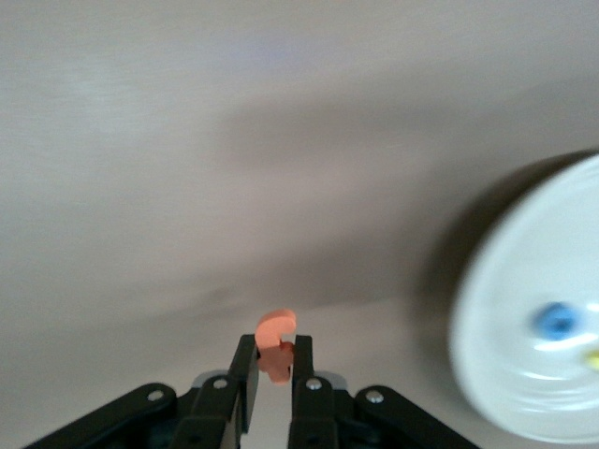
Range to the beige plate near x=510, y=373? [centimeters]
24
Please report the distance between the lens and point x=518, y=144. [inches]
8
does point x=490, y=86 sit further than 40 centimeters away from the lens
no
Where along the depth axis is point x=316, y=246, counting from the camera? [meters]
0.21
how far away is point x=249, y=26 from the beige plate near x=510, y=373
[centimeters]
26
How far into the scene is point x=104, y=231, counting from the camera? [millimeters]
199
